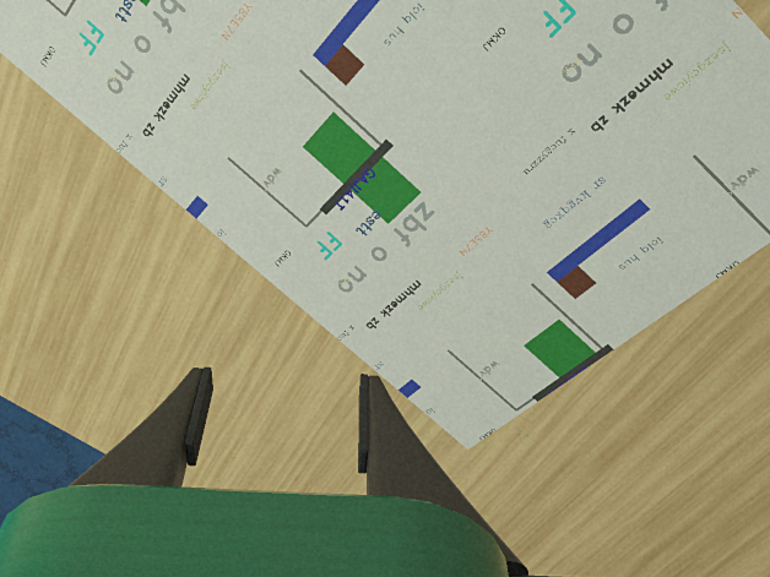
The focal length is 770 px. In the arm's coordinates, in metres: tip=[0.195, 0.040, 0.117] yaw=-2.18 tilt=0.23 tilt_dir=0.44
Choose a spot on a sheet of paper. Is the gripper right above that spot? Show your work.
Sheet of paper: pixel (455, 163)
Going straight down, the gripper lands at: (415, 111)
Offset right in the picture ~ 0.018 m
Offset up in the picture ~ -0.019 m
Picture right, in the arm's axes = (cos(yaw), sin(yaw)) = (cos(-2.18), sin(-2.18)) = (-0.572, -0.820)
Picture up, in the arm's axes = (-sin(yaw), cos(yaw)) = (0.820, -0.572)
Move = offset right * picture right + offset up * picture up = 0.018 * (-0.572, -0.820) + (-0.019) * (0.820, -0.572) = (-0.026, -0.004) m
New position = tip + move = (0.195, 0.040) + (-0.026, -0.004) = (0.169, 0.036) m
Length of the move = sqrt((-0.026)**2 + (-0.004)**2) = 0.026 m
Lined up (within 0.02 m)? 0.026 >= 0.02, so no
